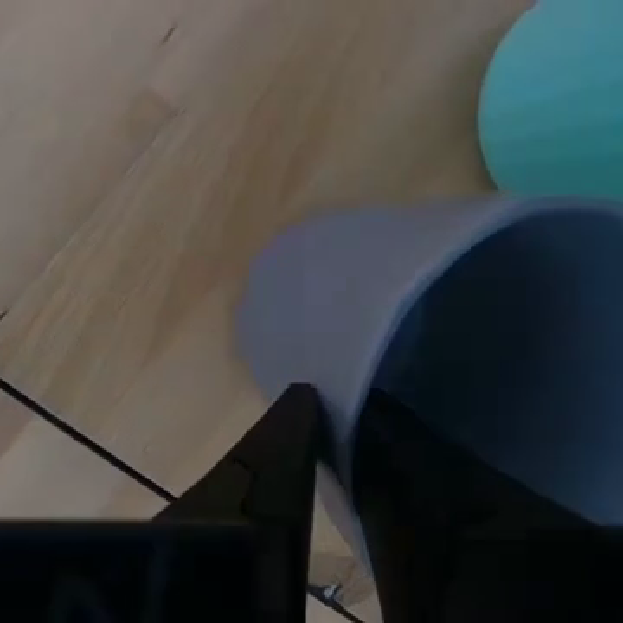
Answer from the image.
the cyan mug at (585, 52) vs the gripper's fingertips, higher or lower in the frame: Higher.
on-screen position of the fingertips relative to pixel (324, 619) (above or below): Above.
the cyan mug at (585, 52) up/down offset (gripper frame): Up 3 inches.
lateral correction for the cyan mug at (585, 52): Right.
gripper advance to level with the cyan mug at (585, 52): 3 inches.
